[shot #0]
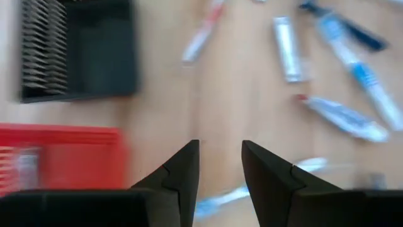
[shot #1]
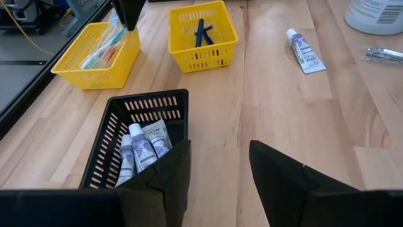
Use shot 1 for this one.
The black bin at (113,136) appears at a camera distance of 269 mm.
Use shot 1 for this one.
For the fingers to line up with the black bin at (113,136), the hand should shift 129 mm to the left.
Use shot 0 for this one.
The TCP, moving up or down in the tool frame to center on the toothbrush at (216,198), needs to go 100 mm down.
